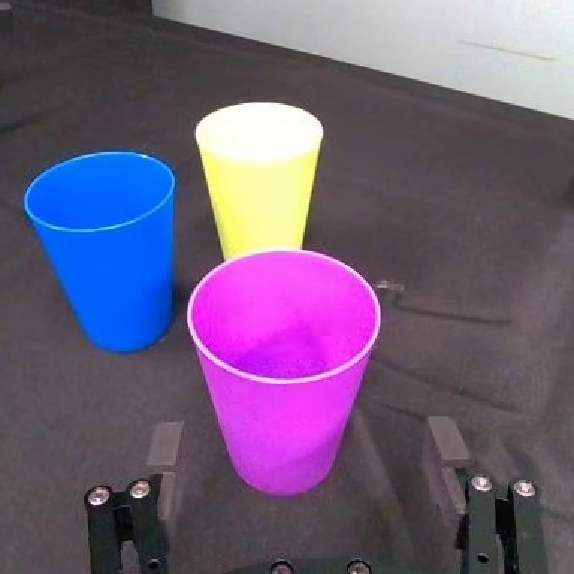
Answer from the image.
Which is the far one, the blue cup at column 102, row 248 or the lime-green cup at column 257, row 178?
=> lime-green cup
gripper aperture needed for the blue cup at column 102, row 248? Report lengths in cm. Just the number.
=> 5.4
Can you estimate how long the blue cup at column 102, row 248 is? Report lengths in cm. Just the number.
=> 9.4
